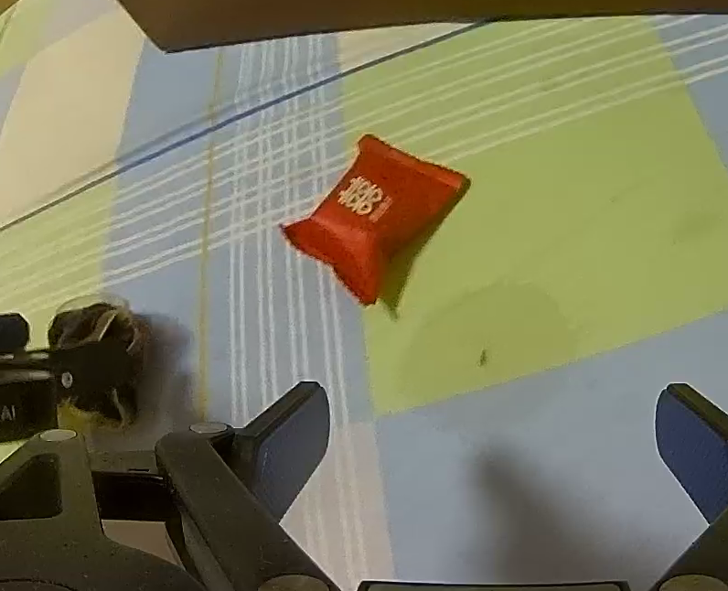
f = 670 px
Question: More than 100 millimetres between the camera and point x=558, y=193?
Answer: Yes

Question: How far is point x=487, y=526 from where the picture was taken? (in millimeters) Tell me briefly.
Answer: In camera coordinates, point x=487, y=526 has a depth of 210 millimetres.

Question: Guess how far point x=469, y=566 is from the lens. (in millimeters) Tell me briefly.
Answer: Along the camera's viewing axis, point x=469, y=566 is 207 millimetres out.

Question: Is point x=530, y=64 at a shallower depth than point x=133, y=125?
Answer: Yes

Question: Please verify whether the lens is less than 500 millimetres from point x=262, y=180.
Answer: Yes

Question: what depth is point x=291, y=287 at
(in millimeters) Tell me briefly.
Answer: The distance from the camera to point x=291, y=287 is 283 millimetres.

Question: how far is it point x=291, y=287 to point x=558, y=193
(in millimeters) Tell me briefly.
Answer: The vector from point x=291, y=287 to point x=558, y=193 has a length of 114 millimetres.

